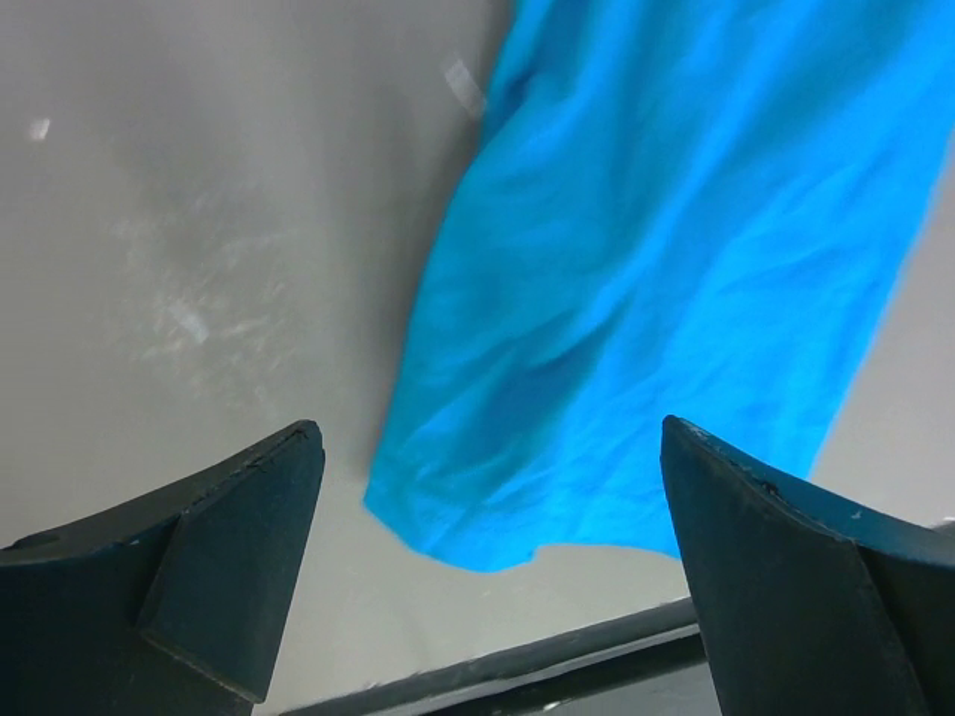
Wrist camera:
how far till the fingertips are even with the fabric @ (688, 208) 2.4 inches
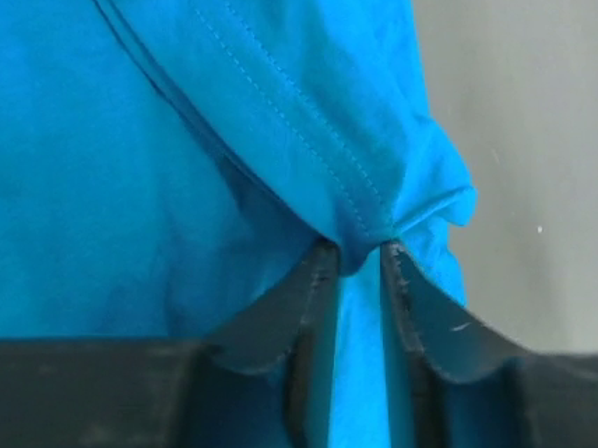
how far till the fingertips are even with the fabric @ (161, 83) 0.5 inches
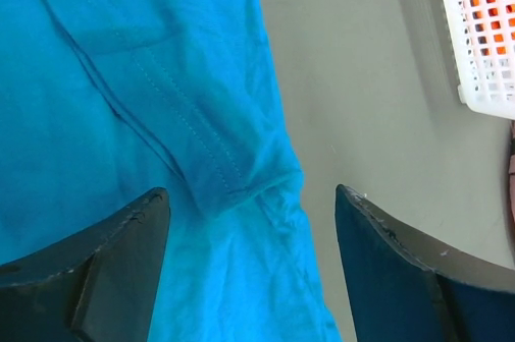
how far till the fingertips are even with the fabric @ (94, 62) 1.3 inches
